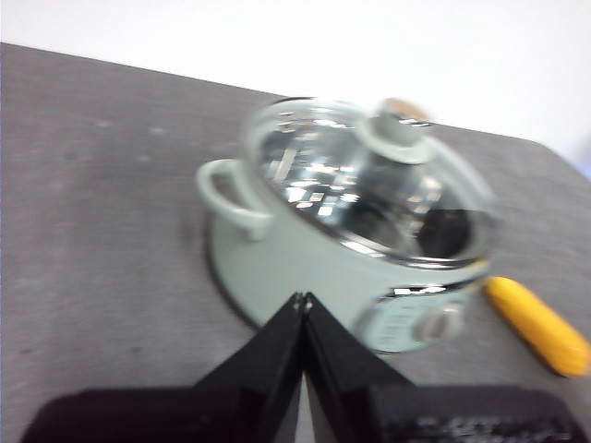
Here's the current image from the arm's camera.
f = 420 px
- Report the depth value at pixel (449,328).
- 31.6 centimetres
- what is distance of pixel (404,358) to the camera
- 39.5 centimetres
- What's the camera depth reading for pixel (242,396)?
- 5.8 centimetres
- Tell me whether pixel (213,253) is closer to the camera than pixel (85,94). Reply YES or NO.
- YES
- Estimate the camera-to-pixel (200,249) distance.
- 41.7 centimetres
